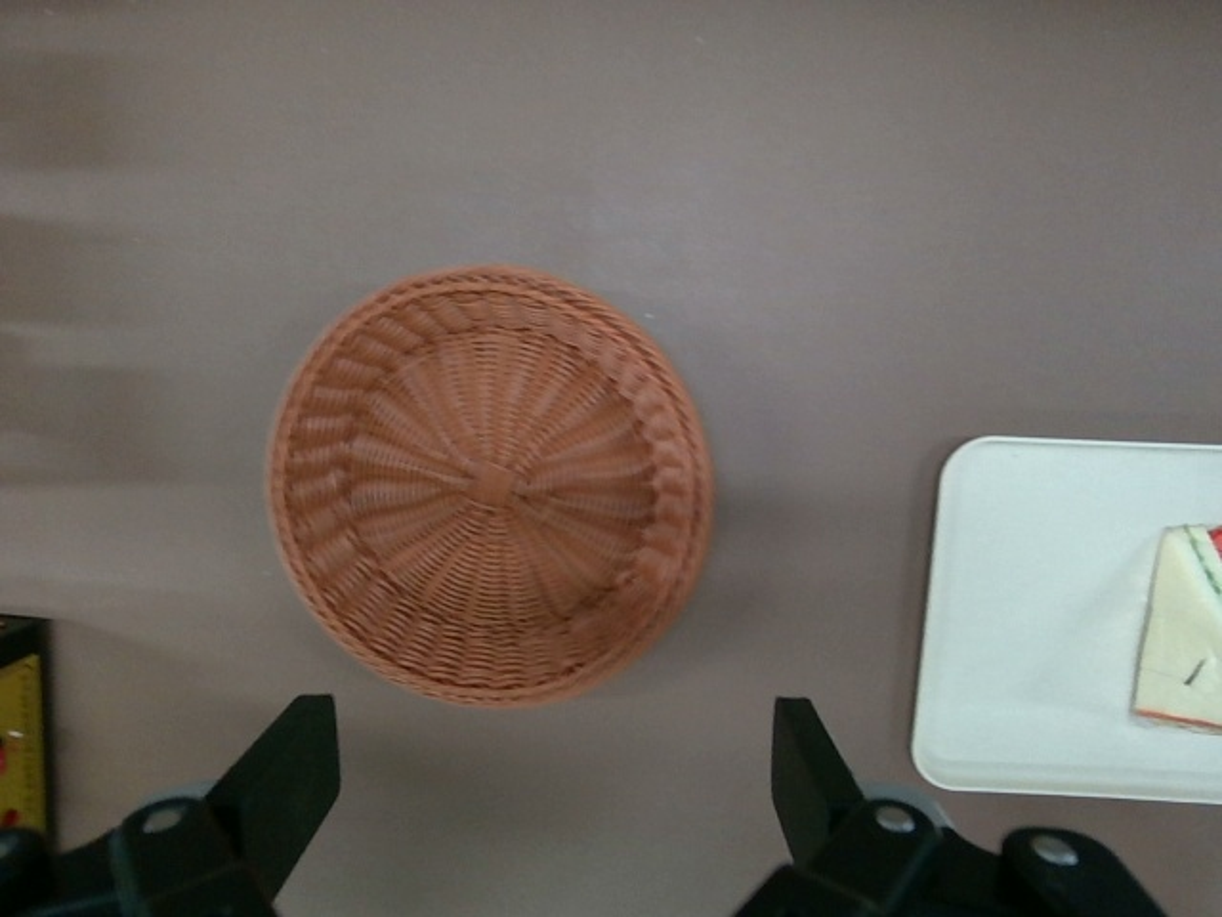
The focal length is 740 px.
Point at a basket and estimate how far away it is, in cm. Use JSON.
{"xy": [491, 484], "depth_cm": 52.4}
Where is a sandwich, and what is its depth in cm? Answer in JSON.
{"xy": [1188, 627], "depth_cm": 53.1}
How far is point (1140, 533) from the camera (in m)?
0.522
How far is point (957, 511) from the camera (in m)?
0.524
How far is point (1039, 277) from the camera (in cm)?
50.1
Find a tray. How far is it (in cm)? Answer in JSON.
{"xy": [1032, 633], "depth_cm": 53.6}
